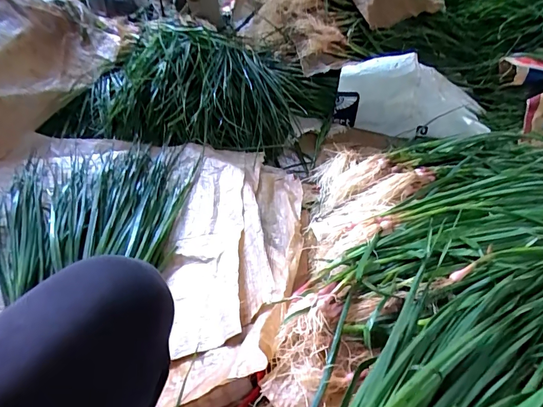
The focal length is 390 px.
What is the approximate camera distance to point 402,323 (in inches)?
17.43

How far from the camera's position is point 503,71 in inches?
51.02

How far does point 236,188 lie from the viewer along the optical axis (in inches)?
32.74

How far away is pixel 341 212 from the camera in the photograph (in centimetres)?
72.1

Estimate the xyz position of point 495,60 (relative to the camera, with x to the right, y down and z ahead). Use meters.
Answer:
(0.806, -0.516, 1.388)

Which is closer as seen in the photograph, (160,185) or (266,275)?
(266,275)

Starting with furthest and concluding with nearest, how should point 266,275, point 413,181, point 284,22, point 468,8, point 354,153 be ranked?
1. point 468,8
2. point 284,22
3. point 354,153
4. point 413,181
5. point 266,275

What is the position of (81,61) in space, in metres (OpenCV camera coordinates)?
(-0.527, -0.393, 1.066)

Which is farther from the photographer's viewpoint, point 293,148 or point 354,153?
point 293,148

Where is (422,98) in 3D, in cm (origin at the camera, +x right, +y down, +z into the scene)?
(45.6, -31.7, 115.9)

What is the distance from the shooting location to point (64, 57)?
105.8 cm

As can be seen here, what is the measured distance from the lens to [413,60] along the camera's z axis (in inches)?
45.52

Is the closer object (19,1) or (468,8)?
(19,1)

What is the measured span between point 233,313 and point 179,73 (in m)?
0.665

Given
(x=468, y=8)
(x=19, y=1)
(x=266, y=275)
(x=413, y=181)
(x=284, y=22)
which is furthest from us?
(x=468, y=8)

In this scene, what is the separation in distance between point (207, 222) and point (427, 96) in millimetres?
790

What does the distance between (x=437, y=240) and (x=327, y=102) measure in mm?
747

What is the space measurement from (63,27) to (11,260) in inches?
28.37

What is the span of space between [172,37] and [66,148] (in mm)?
395

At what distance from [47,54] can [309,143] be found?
753 millimetres

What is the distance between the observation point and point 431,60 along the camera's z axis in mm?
1423

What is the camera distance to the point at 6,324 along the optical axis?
0.310 metres

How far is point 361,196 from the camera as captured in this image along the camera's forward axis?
72.5cm
